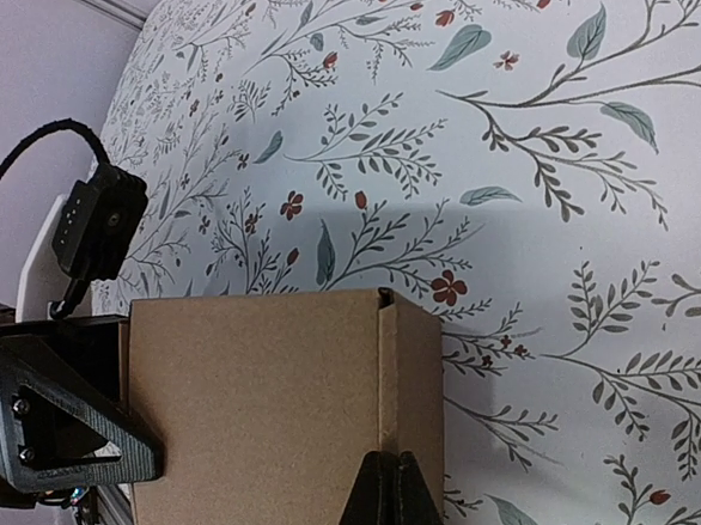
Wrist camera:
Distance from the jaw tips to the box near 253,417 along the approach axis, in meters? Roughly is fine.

0.02 meters

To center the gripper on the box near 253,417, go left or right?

left

